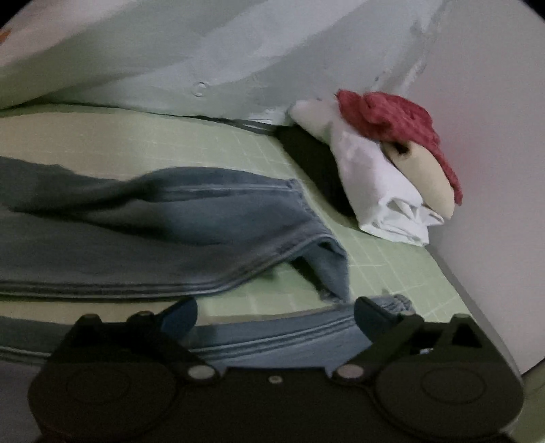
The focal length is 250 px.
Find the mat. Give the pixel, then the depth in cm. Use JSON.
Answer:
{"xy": [374, 259], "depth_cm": 33.1}

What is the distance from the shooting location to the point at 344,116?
1.106 feet

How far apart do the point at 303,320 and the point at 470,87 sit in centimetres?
57.7

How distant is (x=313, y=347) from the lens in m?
0.188

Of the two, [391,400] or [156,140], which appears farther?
[156,140]

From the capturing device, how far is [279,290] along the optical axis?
0.730 feet

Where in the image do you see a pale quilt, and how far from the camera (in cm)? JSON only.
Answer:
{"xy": [238, 51], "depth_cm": 33.0}

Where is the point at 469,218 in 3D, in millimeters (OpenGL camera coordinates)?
(384, 37, -396)

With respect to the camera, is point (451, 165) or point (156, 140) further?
point (451, 165)

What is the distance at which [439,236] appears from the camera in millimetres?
455

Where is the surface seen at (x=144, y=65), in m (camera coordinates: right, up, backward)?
(-0.208, 0.269, -0.290)

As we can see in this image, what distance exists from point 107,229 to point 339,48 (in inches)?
19.25

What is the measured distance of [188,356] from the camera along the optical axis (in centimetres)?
6.3

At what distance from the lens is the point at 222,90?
38.1cm

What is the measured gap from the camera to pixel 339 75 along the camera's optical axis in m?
0.437

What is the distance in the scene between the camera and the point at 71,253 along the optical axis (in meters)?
0.140

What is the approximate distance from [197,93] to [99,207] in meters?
0.294

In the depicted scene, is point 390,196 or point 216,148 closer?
point 390,196

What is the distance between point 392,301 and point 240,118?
16.38 inches
